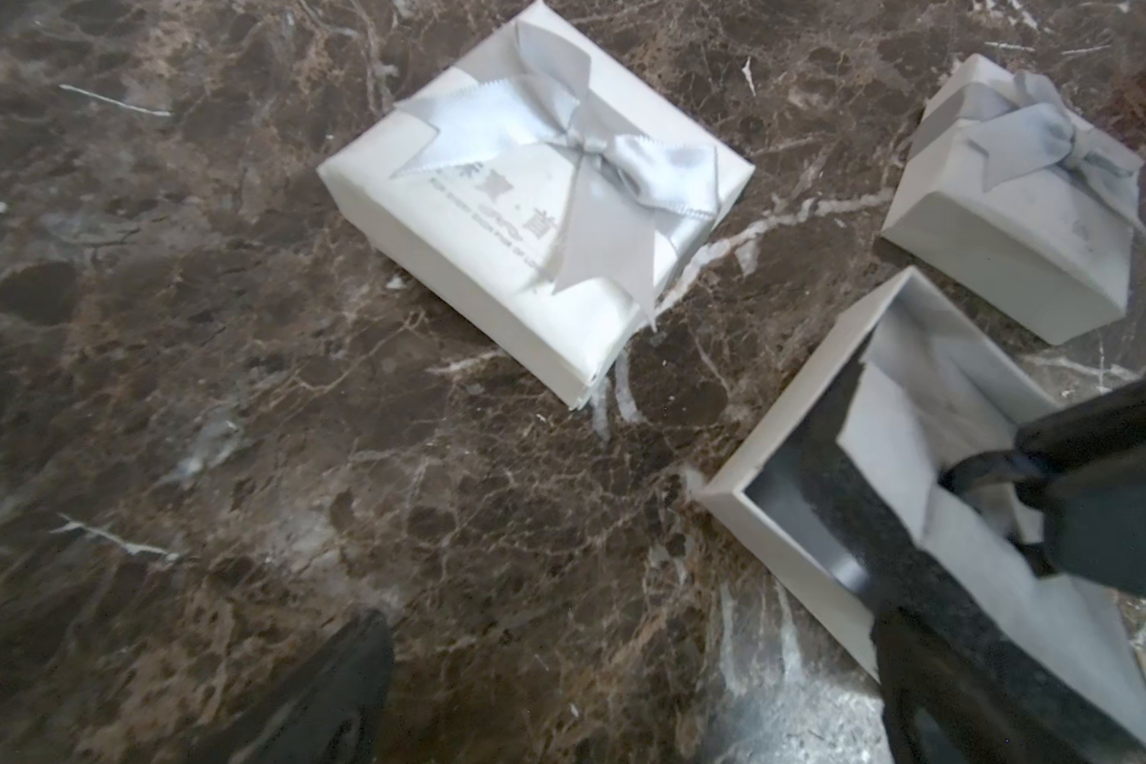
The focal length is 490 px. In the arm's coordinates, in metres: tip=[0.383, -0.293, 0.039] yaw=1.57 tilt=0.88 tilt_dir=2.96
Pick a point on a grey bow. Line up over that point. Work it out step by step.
Grey bow: pixel (1040, 140)
Where the gripper would land: (609, 621)
Gap right in the image: about 0.144 m
Gap up in the image: about 0.138 m
Image right, in the arm's axes = (cos(yaw), sin(yaw)) = (cos(1.57), sin(1.57)) = (0.001, 1.000)
Image up, in the arm's axes = (-sin(yaw), cos(yaw)) = (-1.000, 0.001)
Move = gap right * image right + gap up * image up = 0.144 * (0.001, 1.000) + 0.138 * (-1.000, 0.001) = (-0.138, 0.144) m
Goal = tip + move = (0.383, -0.293) + (-0.138, 0.144) = (0.245, -0.149) m
Length of the move = sqrt((-0.138)^2 + 0.144^2) = 0.199 m
Lined up before moving (within 0.02 m)? 0.199 >= 0.02, so no
